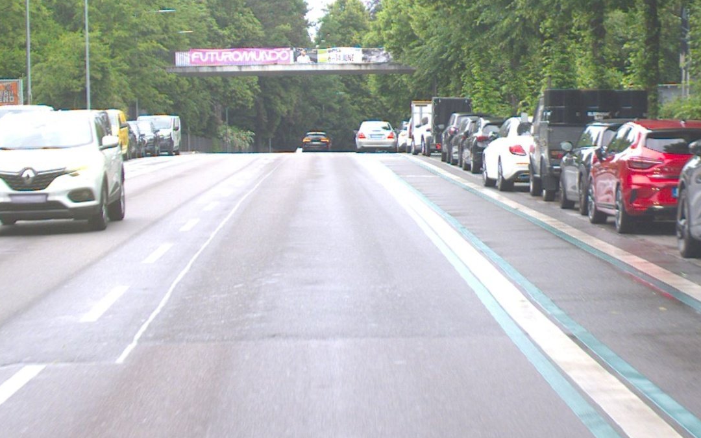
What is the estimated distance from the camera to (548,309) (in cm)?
1725

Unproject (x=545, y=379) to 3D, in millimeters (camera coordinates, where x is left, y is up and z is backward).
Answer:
(-1125, -918, -12833)

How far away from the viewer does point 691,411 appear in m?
11.5

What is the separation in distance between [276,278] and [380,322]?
12.6 ft

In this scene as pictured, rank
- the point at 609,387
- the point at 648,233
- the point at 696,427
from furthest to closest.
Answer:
the point at 648,233 → the point at 609,387 → the point at 696,427

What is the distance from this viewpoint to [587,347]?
47.9 feet

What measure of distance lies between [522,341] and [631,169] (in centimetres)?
1398

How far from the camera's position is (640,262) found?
2210cm

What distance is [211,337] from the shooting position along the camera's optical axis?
15594 mm

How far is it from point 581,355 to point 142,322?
3.85 metres

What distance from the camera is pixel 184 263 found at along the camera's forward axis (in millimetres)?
22172

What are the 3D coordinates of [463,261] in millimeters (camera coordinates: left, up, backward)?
(-1142, -432, -22398)

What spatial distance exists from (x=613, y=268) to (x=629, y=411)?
9.87 m

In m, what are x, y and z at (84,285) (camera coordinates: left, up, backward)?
(2.39, -0.59, -20.08)

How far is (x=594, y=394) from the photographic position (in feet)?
40.0

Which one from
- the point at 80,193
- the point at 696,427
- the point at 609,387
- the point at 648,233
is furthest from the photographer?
the point at 80,193

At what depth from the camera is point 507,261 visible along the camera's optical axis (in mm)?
22204

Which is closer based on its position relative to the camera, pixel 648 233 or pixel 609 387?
pixel 609 387

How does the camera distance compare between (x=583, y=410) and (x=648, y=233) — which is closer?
(x=583, y=410)

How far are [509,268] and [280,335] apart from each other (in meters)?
5.99

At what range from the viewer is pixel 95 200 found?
29504 mm

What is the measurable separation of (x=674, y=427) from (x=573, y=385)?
1744mm
